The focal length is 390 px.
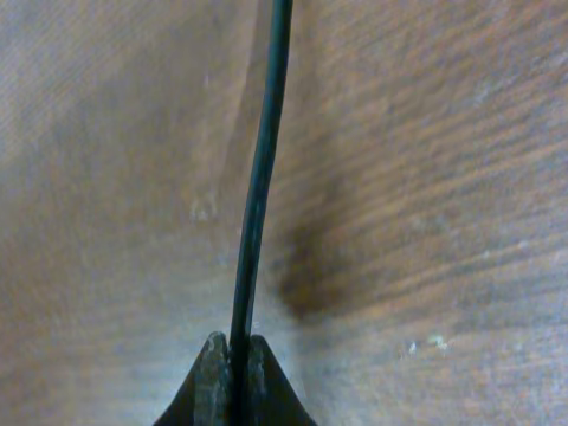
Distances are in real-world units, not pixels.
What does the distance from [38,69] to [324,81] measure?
10.4 cm

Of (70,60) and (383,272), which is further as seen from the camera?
(70,60)

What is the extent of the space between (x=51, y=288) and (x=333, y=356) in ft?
0.363

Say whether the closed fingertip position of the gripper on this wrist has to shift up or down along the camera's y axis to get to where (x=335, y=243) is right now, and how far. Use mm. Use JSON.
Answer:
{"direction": "up", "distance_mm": 27}

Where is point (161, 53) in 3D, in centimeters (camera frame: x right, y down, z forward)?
(-3.6, -4.7, 11.0)

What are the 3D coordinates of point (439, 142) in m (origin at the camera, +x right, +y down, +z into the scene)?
(0.034, -0.016, 0.089)

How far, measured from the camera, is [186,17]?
10.5cm

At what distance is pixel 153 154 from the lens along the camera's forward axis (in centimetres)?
11.6

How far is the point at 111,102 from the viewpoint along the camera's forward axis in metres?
0.118

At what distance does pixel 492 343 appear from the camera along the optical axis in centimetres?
9.2

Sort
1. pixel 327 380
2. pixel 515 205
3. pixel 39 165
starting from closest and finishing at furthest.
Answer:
pixel 515 205 < pixel 327 380 < pixel 39 165

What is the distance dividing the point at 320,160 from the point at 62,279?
109mm

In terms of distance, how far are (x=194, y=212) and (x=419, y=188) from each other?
62 mm

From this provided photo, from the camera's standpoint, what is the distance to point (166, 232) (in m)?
0.118

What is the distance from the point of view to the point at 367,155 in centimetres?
9.5

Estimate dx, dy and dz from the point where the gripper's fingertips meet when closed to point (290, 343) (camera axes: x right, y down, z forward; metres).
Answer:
(0.012, 0.002, 0.015)

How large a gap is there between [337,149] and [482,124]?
0.101 ft

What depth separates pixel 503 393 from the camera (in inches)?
3.64

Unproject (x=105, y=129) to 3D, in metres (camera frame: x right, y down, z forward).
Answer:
(-0.058, -0.027, 0.121)

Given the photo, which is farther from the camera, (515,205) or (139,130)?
(139,130)

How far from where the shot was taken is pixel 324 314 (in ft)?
0.342

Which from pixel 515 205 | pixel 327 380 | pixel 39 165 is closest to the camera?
pixel 515 205

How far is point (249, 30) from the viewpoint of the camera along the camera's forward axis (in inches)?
3.93

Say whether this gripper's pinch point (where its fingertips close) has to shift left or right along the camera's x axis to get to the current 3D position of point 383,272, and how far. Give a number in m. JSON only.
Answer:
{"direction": "right", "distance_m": 0.035}

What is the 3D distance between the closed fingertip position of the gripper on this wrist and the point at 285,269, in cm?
2.5

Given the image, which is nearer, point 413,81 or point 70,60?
point 413,81
